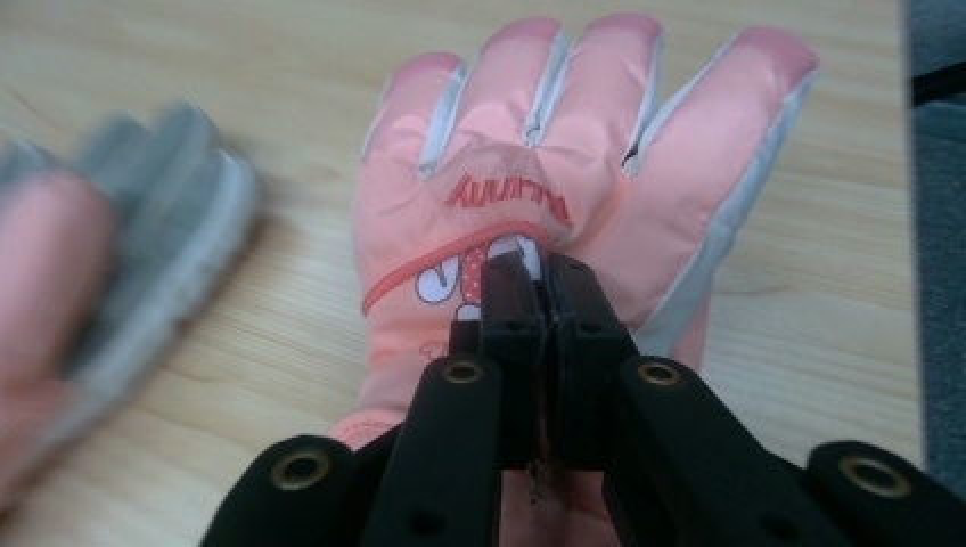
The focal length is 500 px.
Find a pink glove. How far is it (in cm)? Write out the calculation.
Position in the image: (518, 121)
Endpoints: (353, 217), (725, 251)
Apparent span = √((725 − 353)² + (251 − 217)²) = 374 px
Real span ≈ 9.8 cm
Depth = focal length × real span / apparent span = 500 × 9.8 / 374 = 13.1 cm
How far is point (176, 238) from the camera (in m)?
0.176
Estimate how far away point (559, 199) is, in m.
0.119
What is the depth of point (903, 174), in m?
0.194
